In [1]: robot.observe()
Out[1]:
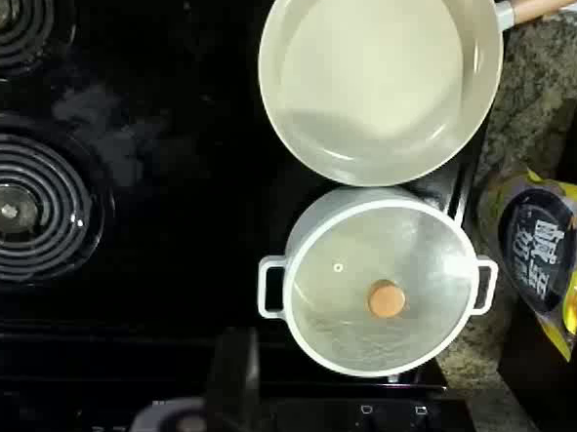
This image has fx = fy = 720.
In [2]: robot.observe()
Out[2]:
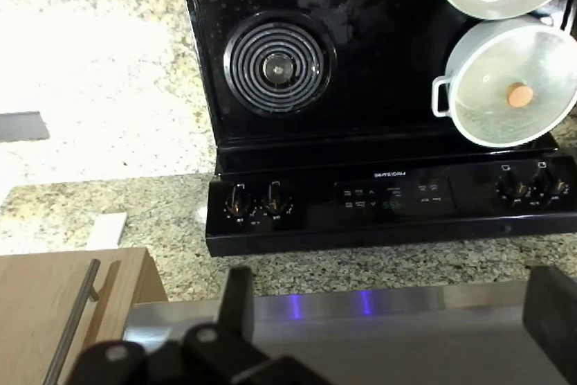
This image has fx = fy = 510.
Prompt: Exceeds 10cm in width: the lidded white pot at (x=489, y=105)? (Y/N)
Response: Y

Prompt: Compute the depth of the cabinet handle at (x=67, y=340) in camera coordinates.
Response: 53.2cm or so.

